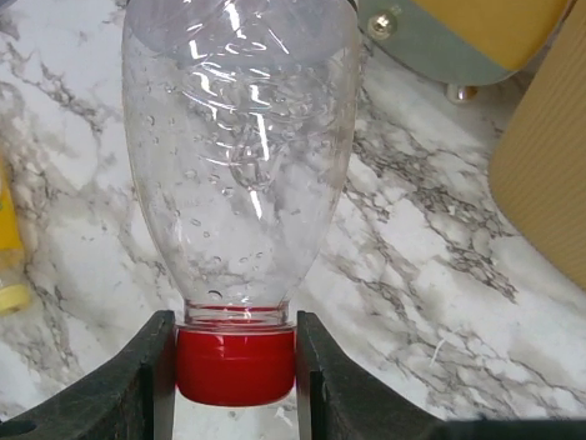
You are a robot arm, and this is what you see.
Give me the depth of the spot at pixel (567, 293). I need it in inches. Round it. Around 18 in
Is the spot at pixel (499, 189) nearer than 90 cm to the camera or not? Yep
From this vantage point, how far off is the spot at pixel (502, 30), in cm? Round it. Around 38 cm
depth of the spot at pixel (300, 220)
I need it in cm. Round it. Around 13 cm
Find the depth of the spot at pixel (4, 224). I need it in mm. Around 436 mm
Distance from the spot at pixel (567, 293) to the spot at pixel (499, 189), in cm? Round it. Around 10 cm
